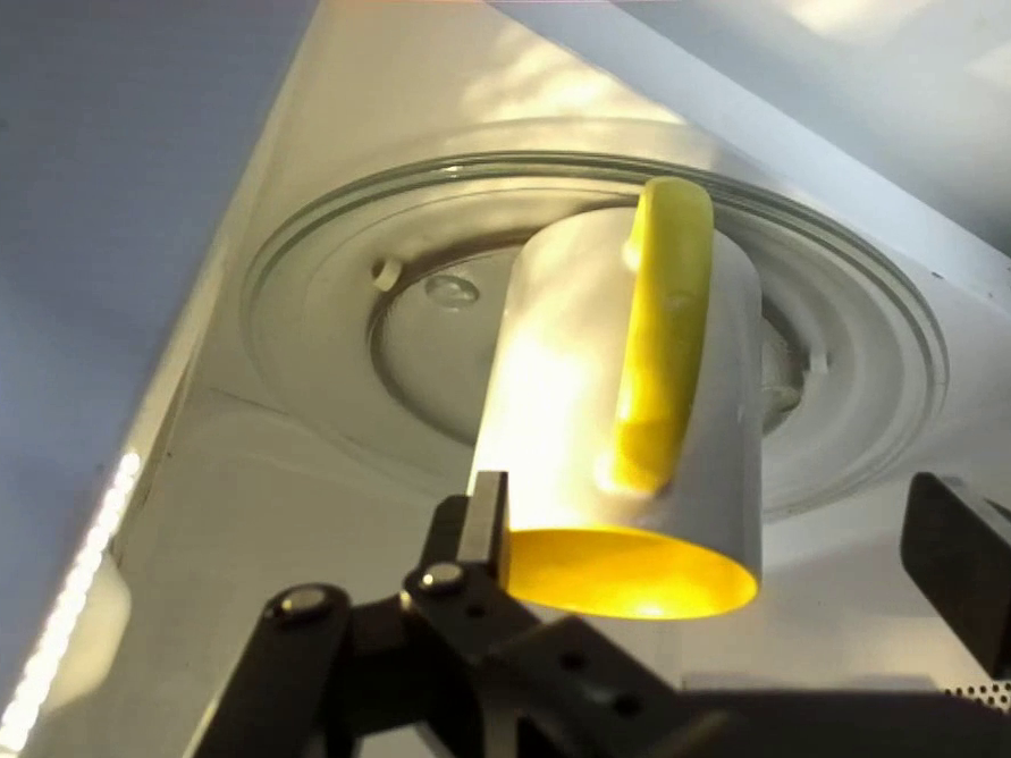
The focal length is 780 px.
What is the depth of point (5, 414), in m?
0.102
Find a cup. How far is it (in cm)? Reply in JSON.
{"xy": [576, 339], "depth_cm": 20.1}
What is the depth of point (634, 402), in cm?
16.3
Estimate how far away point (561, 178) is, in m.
0.219
